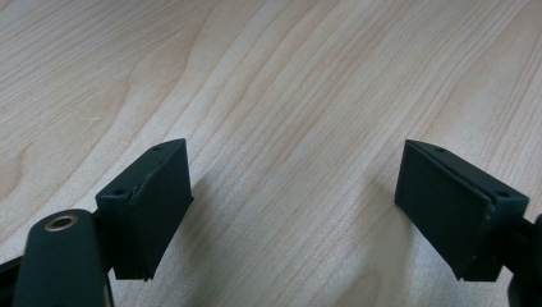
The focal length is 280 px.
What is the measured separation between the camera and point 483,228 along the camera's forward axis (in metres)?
0.06

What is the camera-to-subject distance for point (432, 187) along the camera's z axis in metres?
0.07

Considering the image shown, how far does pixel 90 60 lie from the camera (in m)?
0.13

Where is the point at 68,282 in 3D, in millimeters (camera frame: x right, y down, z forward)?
(-33, 21, 45)

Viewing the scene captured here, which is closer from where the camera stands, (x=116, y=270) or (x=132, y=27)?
(x=116, y=270)

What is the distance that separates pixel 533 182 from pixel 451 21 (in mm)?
91

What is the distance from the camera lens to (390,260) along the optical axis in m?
0.09

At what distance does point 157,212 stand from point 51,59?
0.12 m

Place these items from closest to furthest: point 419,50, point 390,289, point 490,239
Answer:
1. point 490,239
2. point 390,289
3. point 419,50

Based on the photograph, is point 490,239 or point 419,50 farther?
point 419,50

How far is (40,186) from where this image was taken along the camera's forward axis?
0.10 metres

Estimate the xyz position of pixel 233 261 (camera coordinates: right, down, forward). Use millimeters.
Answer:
(-13, 36, 93)

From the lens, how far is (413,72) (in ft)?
0.43

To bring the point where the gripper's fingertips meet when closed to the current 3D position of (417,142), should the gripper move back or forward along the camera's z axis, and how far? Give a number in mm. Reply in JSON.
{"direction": "back", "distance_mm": 28}

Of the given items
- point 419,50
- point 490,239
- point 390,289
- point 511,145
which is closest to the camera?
point 490,239

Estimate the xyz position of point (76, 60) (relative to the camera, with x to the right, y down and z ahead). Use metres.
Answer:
(-0.094, -0.045, 0.133)

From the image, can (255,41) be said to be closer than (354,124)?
No

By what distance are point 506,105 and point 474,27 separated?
0.163 ft

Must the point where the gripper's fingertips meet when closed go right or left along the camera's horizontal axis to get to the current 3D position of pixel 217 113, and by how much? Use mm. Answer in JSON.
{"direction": "left", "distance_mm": 32}

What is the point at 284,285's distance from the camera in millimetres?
90

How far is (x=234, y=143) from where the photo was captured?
0.371ft

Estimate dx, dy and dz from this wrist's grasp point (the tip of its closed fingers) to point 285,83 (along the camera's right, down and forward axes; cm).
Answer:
(-0.3, -3.9, 1.3)

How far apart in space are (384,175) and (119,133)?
0.356ft

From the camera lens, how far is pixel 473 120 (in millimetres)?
118

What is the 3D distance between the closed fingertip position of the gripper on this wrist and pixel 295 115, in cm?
2.4
